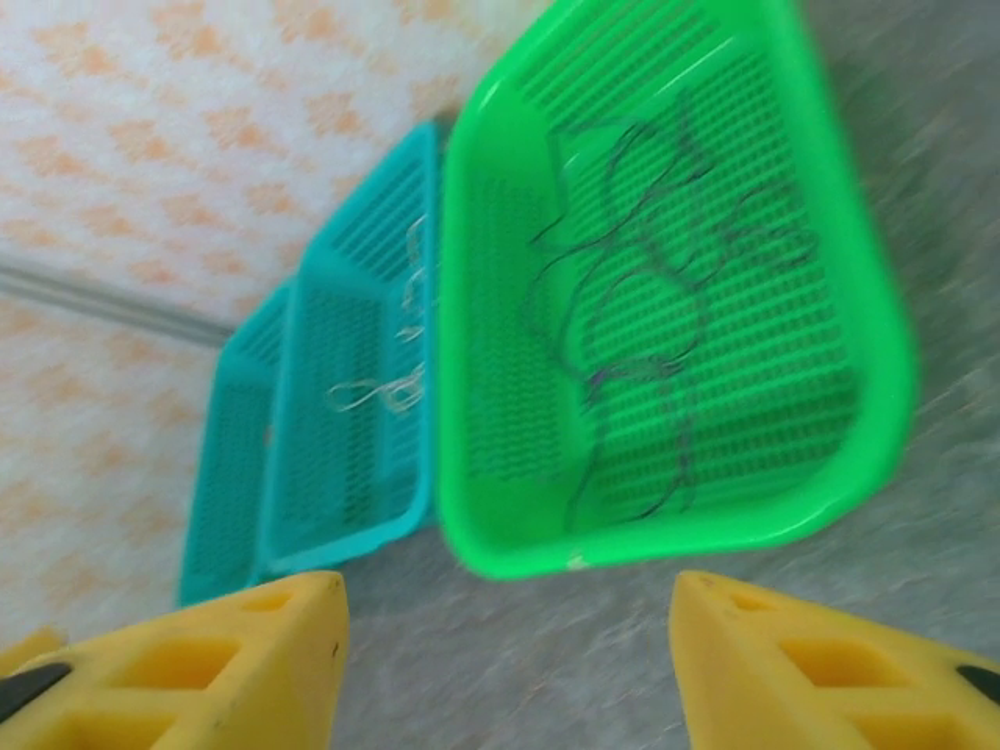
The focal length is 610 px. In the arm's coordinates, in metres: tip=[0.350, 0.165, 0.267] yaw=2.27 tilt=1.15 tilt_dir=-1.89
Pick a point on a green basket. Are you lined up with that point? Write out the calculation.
Green basket: pixel (678, 375)
Where the gripper would land if lowered vertically: (994, 629)
Gap right in the picture ≈ -0.118 m
Gap up in the picture ≈ 0.147 m
Picture right, in the arm's axes = (cos(yaw), sin(yaw)) = (cos(2.27), sin(2.27)) = (-0.644, 0.765)
Picture up, in the arm's axes = (-sin(yaw), cos(yaw)) = (-0.765, -0.644)
Move = gap right × picture right + gap up × picture up = -0.118 × (-0.644, 0.765) + 0.147 × (-0.765, -0.644) = (-0.036, -0.185) m
Target = tip + move = (0.350, 0.165) + (-0.036, -0.185) = (0.314, -0.020) m
Distance to move = √((-0.036)² + (-0.185)²) = 0.188 m
Lined up (within 0.02 m)? 0.188 ≥ 0.02, so no
